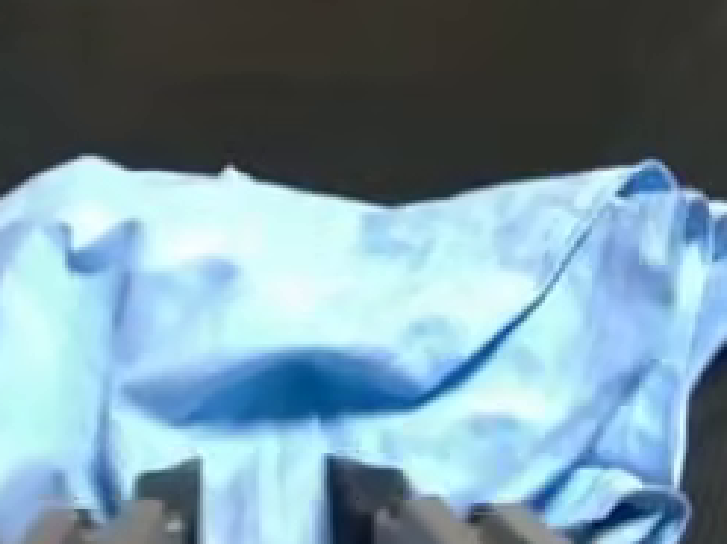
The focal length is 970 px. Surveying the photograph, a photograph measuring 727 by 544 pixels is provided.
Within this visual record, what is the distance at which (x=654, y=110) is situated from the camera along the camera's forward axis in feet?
1.327

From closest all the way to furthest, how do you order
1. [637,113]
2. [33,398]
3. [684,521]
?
1. [684,521]
2. [33,398]
3. [637,113]

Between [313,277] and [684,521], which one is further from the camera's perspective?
[313,277]

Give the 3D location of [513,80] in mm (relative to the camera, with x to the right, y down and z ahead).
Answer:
(66, -87, 451)

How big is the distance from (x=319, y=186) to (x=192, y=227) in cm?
11.9

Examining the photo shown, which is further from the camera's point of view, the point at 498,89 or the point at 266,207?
the point at 498,89

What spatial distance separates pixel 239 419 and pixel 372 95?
9.94 inches

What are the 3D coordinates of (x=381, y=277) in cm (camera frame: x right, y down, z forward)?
(0.4, 0.2, 27.9)

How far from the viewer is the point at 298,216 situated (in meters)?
0.310

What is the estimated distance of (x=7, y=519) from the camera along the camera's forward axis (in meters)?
0.250

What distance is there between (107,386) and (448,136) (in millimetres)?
208

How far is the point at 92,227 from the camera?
0.308 meters

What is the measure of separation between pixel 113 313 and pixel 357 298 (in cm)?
7.9

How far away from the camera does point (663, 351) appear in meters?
0.262

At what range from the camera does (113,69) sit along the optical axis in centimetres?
58.1

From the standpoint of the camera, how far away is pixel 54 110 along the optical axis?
0.549 meters

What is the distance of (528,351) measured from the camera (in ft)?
0.859

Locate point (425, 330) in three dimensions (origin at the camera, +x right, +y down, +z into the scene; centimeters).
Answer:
(1.5, 1.5, 25.6)

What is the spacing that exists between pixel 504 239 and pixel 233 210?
0.086m

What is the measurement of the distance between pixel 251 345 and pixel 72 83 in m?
0.383

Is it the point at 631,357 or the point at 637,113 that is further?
the point at 637,113

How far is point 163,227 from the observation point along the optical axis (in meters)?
0.299

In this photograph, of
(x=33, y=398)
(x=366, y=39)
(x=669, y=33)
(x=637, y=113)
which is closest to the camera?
(x=33, y=398)
